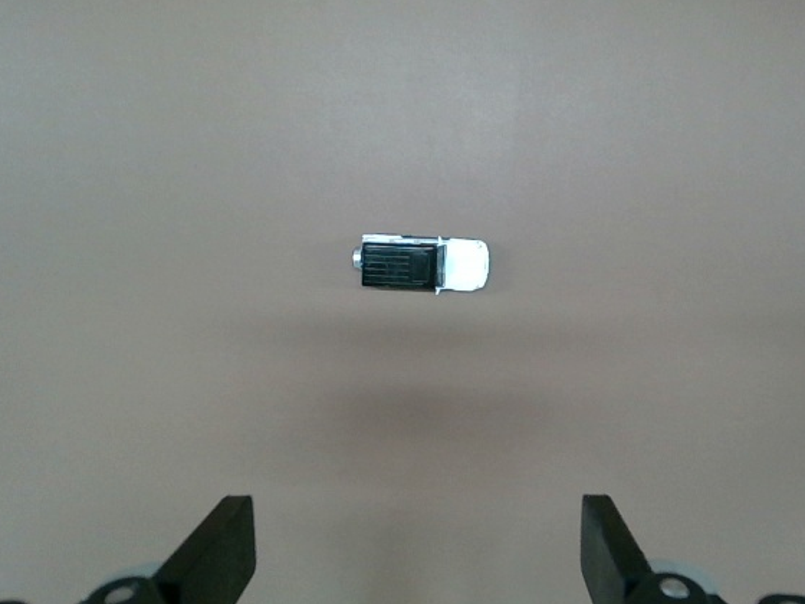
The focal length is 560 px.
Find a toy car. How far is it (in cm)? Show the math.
Position in the image: (407, 262)
Endpoints: (354, 260), (487, 268)
Size in the image = √((487 − 354)² + (268 − 260)²) = 133 px
True size ≈ 13.1 cm
Depth = focal length × true size ÷ size in the image = 560 × 13.1 ÷ 133 = 55.2 cm
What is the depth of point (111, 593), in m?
0.10
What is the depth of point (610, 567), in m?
0.12
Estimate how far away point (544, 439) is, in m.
0.61
